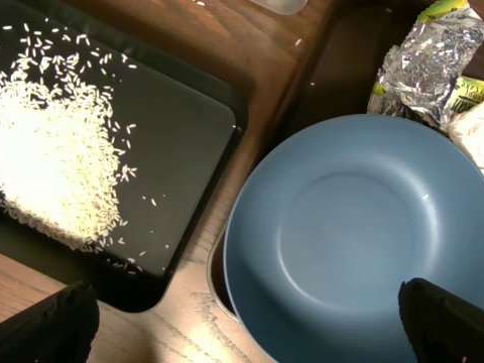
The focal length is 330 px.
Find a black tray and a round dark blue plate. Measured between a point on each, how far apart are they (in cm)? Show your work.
Black tray: at (185, 107), depth ≈ 27.1 cm
Round dark blue plate: at (366, 213), depth ≈ 27.7 cm
Gap across the image ≈ 17.6 cm
Depth gap = 27.7 − 27.1 = 0.6 cm
Distance = √(gap across the image² + depth gap²) = √(17.6² + 0.6²) = 17.6 cm
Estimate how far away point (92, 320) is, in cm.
9.3
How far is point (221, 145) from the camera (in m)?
0.273
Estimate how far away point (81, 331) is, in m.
0.087
